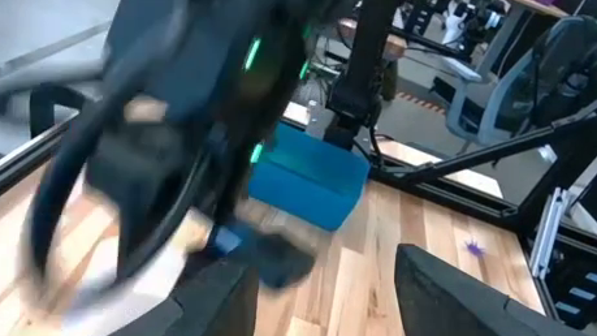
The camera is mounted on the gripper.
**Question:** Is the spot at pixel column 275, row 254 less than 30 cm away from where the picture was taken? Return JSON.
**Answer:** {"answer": true}

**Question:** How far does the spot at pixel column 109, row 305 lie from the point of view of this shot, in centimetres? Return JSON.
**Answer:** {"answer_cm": 40.6}

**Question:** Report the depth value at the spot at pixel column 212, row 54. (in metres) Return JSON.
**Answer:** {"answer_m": 0.174}

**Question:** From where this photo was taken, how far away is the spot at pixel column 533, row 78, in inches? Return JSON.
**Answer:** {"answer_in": 79.2}

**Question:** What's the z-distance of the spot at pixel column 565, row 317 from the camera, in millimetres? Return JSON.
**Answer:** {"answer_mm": 805}

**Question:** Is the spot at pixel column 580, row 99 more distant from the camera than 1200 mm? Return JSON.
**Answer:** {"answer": true}

